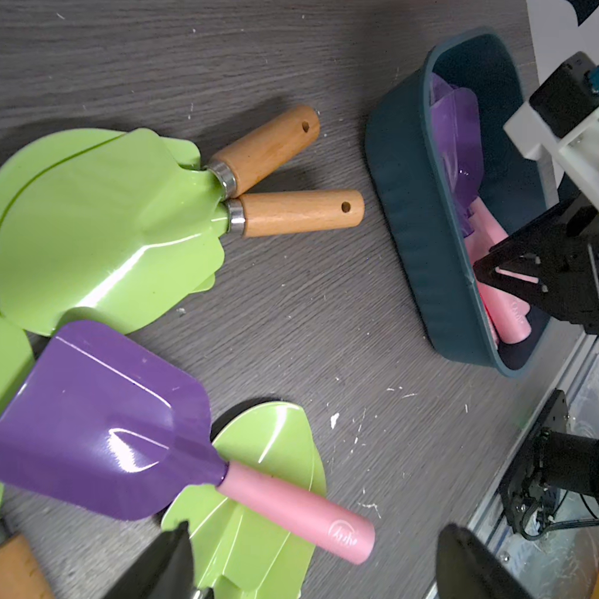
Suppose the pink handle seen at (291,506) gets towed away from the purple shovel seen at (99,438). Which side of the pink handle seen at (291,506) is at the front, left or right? right
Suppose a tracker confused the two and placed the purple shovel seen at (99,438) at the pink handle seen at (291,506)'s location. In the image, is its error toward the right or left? right
